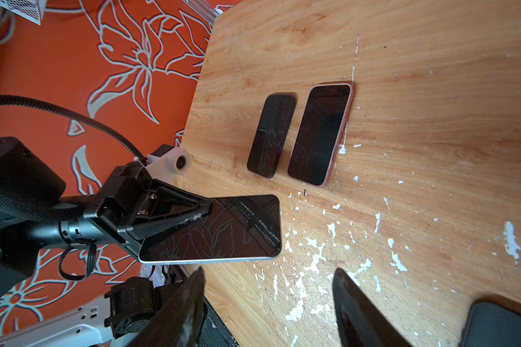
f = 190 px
> L/R offset to the big phone seen at (237, 234) from the tips in cm? A rough figure will do. Use signs: + is right.
-3
> What forward distance along the gripper's axis separates the fingertips from the big phone seen at (237, 234) in cm? A rough figure will do.
9
